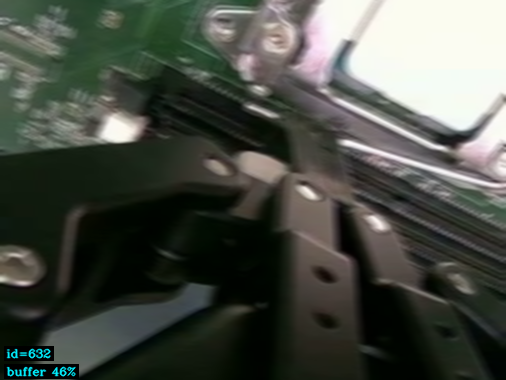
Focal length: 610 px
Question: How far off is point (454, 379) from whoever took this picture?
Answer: 0.082 meters

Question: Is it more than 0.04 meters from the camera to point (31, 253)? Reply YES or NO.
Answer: YES

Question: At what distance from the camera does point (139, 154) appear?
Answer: 0.103 meters

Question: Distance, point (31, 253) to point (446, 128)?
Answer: 0.115 meters

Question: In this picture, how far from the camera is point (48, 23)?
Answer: 0.151 meters

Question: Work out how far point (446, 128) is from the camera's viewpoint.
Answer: 0.156 meters

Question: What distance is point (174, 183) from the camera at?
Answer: 0.100 meters

